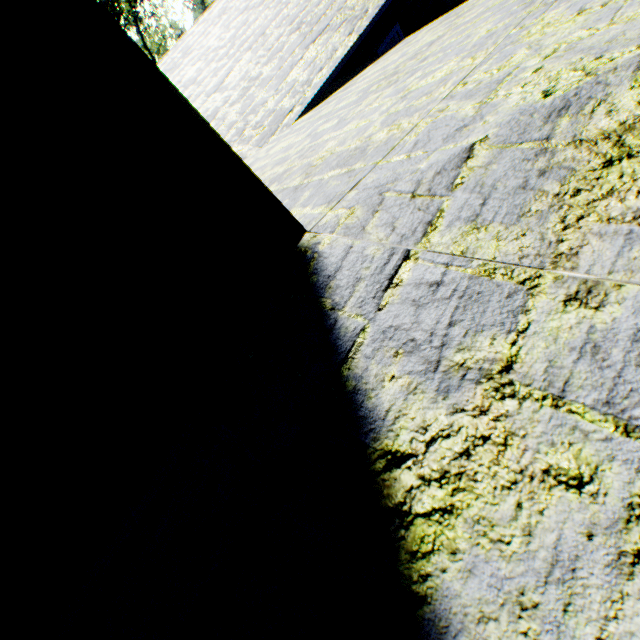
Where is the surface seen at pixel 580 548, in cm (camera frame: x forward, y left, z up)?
(56, -46, -40)

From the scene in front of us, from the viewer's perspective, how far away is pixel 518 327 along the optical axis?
0.79 m

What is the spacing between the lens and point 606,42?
1.19m

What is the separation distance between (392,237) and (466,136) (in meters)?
0.53

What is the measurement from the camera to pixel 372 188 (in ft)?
4.48

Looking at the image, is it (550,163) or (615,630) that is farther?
(550,163)

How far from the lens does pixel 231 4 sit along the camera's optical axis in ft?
30.5

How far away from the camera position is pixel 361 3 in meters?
5.77

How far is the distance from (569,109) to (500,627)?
1.40 m

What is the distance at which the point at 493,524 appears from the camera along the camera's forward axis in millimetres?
631

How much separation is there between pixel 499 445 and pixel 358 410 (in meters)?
0.34

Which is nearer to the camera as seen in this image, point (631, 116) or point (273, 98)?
point (631, 116)

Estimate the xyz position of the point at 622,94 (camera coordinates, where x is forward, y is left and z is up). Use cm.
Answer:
(97, -91, 68)

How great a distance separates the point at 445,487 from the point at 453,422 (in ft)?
0.46

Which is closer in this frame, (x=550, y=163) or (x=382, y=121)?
(x=550, y=163)

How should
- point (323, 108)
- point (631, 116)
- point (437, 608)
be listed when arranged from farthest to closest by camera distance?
point (323, 108), point (631, 116), point (437, 608)

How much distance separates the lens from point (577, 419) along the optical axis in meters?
0.65

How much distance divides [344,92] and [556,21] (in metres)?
3.25

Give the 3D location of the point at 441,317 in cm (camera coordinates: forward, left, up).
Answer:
(90, -34, 1)

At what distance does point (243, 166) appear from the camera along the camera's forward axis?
3.85 feet

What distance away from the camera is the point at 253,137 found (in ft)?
16.9

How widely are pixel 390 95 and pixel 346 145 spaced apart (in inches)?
34.2

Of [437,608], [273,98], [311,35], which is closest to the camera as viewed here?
[437,608]
